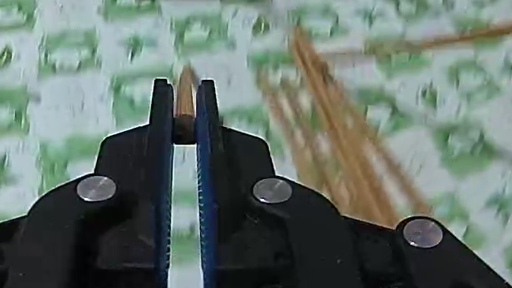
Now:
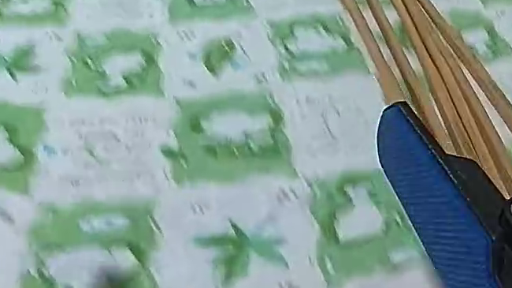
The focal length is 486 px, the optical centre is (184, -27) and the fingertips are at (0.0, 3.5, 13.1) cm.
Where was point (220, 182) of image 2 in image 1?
[177, 265]
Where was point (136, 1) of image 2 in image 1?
[84, 105]
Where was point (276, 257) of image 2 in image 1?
out of view
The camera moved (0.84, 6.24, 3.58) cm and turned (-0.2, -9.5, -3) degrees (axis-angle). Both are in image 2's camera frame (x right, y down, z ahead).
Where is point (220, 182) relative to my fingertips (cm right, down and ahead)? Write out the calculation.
Match in image 1: (177, 265)
Lens distortion: too large to triangulate
Depth ≈ 16.3 cm
Right of the camera ≈ 1.3 cm
Down from the camera ≈ 7.5 cm
From the fingertips = (right, down, depth) - fingertips = (1.3, 7.5, 16.3) - (0.0, 3.5, 13.1) = (1.3, 4.0, 3.2) cm
Between the fingers? no
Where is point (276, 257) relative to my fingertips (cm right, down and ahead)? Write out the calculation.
Match in image 1: out of view, so can't triangulate
Depth ≈ 13.6 cm
Right of the camera ≈ 3.0 cm
Down from the camera ≈ 9.2 cm
From the fingertips = (right, down, depth) - fingertips = (3.0, 9.2, 13.6) - (0.0, 3.5, 13.1) = (3.0, 5.7, 0.5) cm
Between the fingers? no
